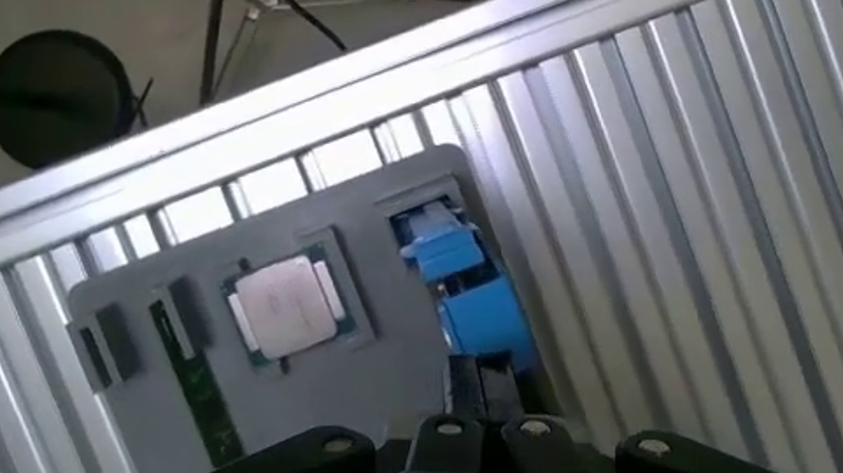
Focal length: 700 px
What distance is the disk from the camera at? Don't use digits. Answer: nineteen centimetres
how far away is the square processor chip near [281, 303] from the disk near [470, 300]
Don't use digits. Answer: sixteen centimetres
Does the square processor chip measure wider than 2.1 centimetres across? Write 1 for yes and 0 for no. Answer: 1
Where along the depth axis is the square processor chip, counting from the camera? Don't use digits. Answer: thirty-two centimetres
